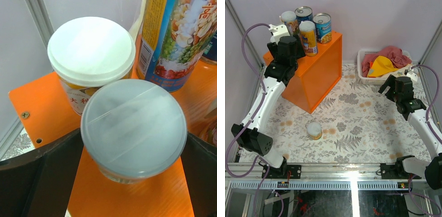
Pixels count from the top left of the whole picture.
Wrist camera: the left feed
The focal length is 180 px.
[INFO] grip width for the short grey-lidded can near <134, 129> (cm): 6.6
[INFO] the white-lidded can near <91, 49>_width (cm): 6.3
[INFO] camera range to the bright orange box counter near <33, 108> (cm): 18.1
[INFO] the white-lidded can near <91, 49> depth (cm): 12.7
